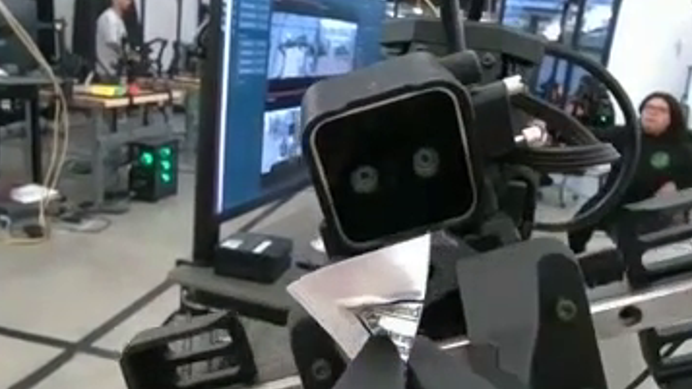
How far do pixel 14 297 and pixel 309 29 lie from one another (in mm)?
2746

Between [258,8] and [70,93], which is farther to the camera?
[70,93]

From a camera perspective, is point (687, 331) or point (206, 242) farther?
point (206, 242)

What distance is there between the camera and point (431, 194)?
0.168 meters

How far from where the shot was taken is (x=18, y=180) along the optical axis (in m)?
4.621

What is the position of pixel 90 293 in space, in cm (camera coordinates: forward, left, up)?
(332.8, 138.2, -53.5)

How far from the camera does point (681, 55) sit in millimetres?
5032

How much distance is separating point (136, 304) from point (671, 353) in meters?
3.323

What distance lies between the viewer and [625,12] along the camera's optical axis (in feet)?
16.484

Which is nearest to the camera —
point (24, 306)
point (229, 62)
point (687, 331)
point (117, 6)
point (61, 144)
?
point (687, 331)

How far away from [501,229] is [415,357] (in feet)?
0.291

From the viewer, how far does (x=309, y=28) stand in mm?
1148

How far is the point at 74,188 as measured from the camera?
4.706 meters

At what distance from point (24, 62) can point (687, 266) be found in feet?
15.708

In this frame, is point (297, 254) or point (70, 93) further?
point (70, 93)

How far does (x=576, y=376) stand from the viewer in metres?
0.144

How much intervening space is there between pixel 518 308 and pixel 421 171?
0.043 m

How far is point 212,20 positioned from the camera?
0.926 m

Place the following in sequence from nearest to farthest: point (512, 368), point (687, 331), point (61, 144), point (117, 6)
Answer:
point (512, 368) → point (687, 331) → point (61, 144) → point (117, 6)

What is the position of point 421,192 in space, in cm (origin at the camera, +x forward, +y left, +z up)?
(16.8, -2.0, 0.0)

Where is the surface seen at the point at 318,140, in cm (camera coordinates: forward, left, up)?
(16.6, 0.7, 1.4)

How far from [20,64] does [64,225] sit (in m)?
1.117

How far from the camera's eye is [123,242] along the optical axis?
413.5 cm
